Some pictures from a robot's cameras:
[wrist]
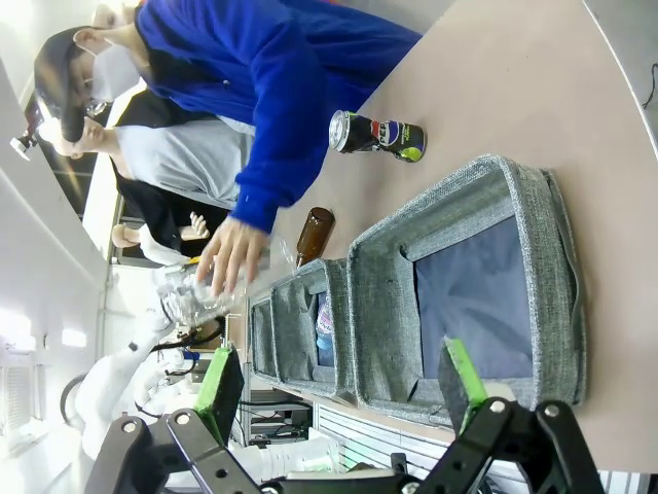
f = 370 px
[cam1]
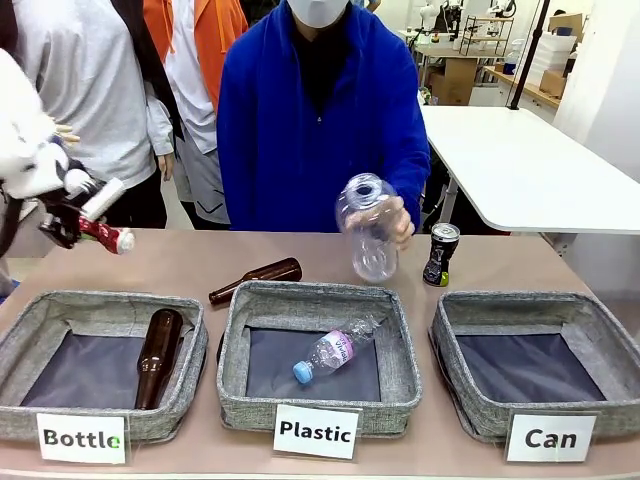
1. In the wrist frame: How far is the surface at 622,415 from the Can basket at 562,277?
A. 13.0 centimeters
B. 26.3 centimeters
A
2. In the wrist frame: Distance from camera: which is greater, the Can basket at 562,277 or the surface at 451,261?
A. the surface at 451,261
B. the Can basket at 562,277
A
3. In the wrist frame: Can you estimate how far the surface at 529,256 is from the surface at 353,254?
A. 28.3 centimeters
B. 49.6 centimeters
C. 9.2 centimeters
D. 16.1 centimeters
A
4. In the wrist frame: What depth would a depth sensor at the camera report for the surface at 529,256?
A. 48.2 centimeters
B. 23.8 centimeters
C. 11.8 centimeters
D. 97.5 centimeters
B
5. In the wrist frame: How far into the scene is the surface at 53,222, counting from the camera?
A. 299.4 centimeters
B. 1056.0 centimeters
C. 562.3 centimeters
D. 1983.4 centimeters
A
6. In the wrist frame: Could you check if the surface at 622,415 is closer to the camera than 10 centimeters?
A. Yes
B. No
B
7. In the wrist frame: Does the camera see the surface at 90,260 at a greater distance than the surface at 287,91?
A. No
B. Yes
B
